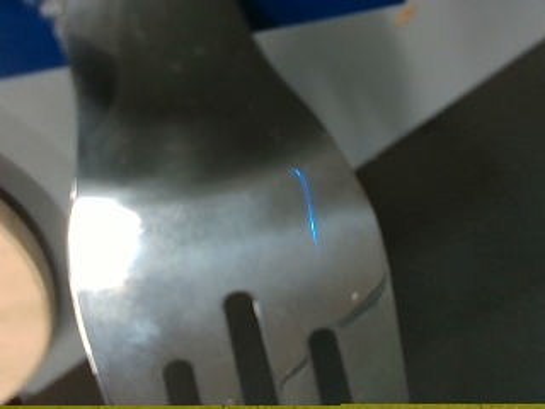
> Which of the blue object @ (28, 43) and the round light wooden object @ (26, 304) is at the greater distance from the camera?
the round light wooden object
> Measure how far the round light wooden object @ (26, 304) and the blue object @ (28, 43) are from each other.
~2.8in
